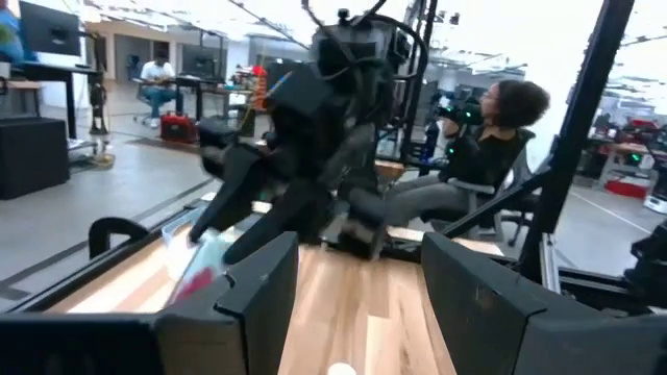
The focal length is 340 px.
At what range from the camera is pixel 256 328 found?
0.064 metres

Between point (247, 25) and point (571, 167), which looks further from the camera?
point (247, 25)

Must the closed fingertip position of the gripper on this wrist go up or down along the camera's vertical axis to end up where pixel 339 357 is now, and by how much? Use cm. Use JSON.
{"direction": "down", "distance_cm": 19.8}

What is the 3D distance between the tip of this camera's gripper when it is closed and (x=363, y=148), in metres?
0.199

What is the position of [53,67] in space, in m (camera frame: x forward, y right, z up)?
(3.291, -2.782, 1.211)

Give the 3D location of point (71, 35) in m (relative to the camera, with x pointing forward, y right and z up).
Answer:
(3.463, -2.743, 1.599)

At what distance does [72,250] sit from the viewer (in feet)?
6.649

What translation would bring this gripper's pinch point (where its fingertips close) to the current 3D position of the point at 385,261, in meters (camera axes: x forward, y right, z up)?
(0.595, 0.093, -0.131)

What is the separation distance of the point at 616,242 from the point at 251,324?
4394 mm

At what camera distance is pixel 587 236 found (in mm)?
3386

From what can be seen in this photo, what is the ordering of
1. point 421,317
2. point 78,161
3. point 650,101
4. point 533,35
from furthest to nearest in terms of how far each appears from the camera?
point 650,101
point 533,35
point 78,161
point 421,317

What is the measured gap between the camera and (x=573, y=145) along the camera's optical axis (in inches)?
24.22

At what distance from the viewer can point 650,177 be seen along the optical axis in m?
4.859

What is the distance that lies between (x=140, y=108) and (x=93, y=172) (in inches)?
87.51

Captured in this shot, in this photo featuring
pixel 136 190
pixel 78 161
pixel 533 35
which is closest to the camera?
pixel 136 190

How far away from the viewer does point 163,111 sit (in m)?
5.145

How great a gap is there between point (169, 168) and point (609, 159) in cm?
606.5

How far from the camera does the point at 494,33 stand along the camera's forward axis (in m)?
4.101

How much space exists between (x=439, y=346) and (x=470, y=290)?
46.4 centimetres

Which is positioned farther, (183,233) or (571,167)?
(571,167)

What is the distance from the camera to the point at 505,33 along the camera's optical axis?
4073 mm

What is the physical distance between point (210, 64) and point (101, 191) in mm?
2682

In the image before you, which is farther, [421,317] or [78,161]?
[78,161]

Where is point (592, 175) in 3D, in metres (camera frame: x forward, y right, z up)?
(5.137, 3.950, 0.222)

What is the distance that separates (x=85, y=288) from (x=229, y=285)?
1.815ft

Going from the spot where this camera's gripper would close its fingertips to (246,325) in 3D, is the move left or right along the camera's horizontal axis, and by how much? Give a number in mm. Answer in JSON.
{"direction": "left", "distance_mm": 25}

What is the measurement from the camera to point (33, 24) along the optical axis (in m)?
3.163
